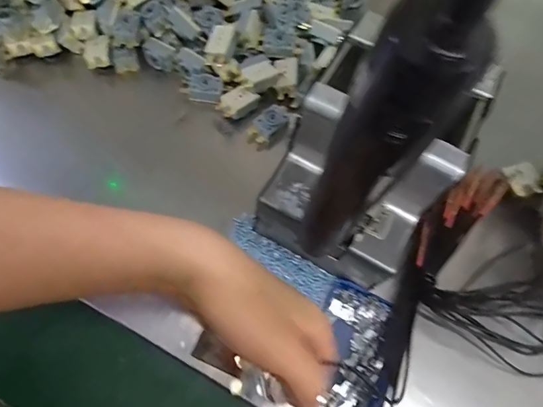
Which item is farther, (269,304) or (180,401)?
(180,401)

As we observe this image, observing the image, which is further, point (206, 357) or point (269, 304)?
point (206, 357)

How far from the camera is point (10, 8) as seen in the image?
42.4 centimetres

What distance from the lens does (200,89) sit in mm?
434

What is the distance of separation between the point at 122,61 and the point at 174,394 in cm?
44.8

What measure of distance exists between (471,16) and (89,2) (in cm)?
48.6

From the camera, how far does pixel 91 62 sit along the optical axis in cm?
43.7

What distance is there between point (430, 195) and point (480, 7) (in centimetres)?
20.5

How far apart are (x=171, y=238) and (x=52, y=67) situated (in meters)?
0.388

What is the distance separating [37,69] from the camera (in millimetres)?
460

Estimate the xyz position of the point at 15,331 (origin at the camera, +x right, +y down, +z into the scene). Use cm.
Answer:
(-28.9, 14.5, 40.8)

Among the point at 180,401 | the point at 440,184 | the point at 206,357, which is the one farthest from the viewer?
the point at 180,401

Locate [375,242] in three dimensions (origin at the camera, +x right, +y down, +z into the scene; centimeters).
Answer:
(8.4, 3.1, 29.6)

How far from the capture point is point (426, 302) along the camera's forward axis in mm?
325

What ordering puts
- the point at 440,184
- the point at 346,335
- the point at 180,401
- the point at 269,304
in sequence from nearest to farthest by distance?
the point at 269,304, the point at 440,184, the point at 346,335, the point at 180,401

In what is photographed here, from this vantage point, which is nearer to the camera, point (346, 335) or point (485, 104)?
point (485, 104)

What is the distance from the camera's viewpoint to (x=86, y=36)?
443 millimetres

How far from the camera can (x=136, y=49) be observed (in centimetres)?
44.3

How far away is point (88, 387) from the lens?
468 millimetres

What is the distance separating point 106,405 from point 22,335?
0.486 feet

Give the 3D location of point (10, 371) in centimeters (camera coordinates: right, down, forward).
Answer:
(-30.3, 19.6, 41.9)

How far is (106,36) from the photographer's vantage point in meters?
0.444

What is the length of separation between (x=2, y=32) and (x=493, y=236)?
62.1cm
